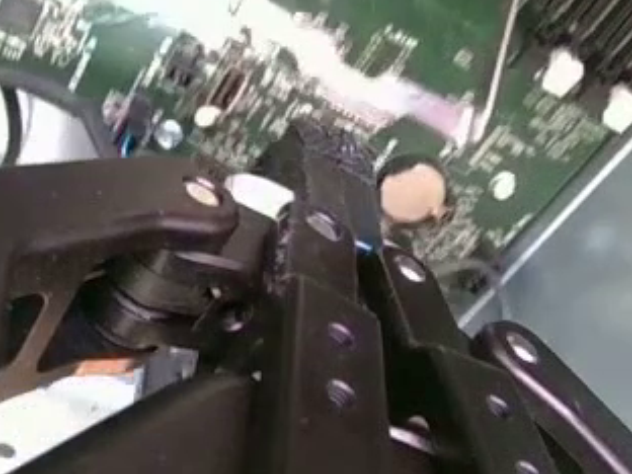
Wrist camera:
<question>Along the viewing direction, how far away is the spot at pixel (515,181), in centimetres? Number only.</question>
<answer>24.7</answer>
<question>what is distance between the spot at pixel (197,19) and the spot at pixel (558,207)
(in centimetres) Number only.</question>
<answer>12.1</answer>
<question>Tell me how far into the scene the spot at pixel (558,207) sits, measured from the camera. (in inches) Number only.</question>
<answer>9.8</answer>
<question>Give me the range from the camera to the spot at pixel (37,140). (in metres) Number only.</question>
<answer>0.249</answer>
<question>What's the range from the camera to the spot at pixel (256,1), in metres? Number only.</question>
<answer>0.212</answer>
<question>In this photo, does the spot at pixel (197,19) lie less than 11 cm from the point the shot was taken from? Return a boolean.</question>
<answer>false</answer>
